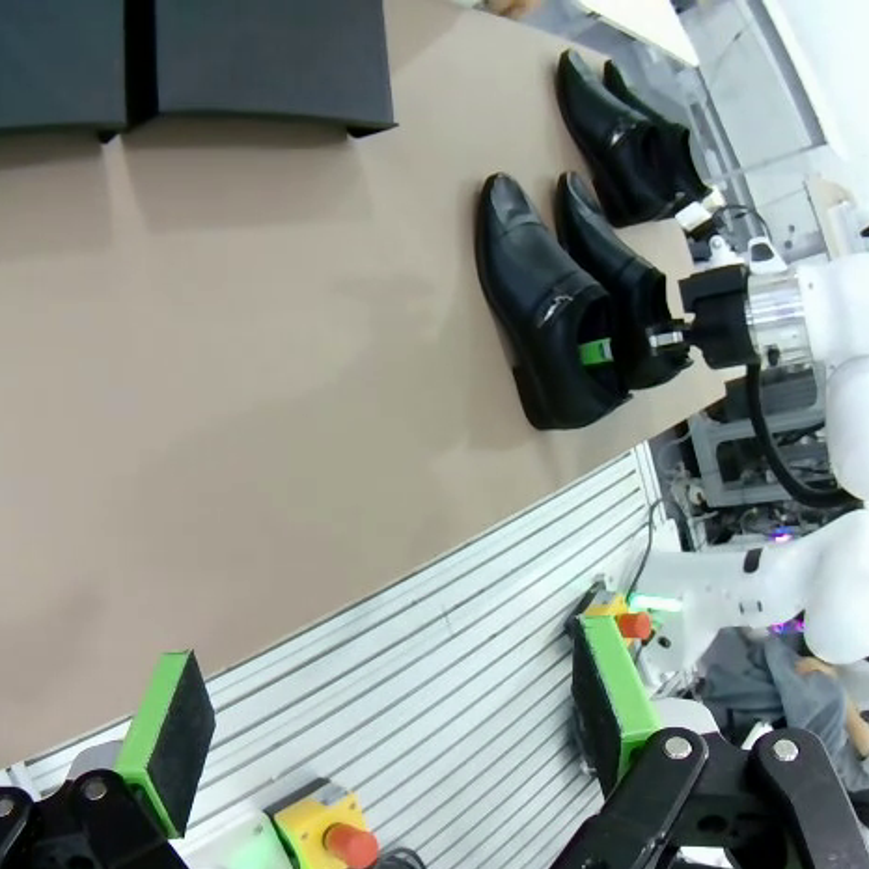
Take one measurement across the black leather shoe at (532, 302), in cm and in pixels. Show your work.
Real size: about 10.4 cm
Edges: (495, 315), (594, 281)
Apparent size = sqrt((594 - 495)^2 + (315 - 281)^2) = 105 px
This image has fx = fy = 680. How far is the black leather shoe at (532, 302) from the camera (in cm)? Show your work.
Depth = focal length * real size / apparent size = 680 * 10.4 / 105 = 67.4 cm
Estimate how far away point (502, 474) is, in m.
0.64
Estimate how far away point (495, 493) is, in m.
0.63
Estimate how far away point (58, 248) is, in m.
0.40
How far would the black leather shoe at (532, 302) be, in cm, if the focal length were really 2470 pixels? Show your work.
Depth = focal length * real size / apparent size = 2470 * 10.4 / 105 = 244.6 cm
